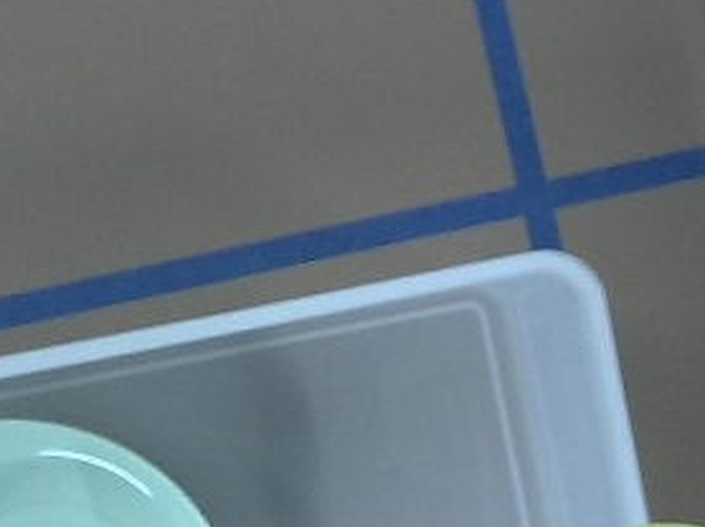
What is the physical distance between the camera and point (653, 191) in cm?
38.1

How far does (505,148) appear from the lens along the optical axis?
0.381 meters

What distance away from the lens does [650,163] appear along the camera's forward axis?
38.1 cm

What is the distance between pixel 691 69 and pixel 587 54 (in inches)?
1.38

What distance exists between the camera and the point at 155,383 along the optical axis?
0.377 meters

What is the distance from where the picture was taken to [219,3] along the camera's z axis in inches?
14.94

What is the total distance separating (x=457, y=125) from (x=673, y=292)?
9.0 centimetres

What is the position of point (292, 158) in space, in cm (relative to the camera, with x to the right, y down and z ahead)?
(-1.9, -3.4, 38.0)

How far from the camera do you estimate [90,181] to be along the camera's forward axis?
0.378 m

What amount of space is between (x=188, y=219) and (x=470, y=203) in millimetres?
90

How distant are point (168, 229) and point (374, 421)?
0.090 m

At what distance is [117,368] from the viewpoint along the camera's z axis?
1.239 ft

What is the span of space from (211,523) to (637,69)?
0.201 meters

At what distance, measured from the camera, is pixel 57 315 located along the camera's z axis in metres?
0.378

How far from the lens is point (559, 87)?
381 millimetres

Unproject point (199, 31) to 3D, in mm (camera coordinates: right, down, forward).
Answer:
(-49, -74, 379)

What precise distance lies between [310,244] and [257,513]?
87 mm

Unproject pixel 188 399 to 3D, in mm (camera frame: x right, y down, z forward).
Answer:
(-51, 43, 378)
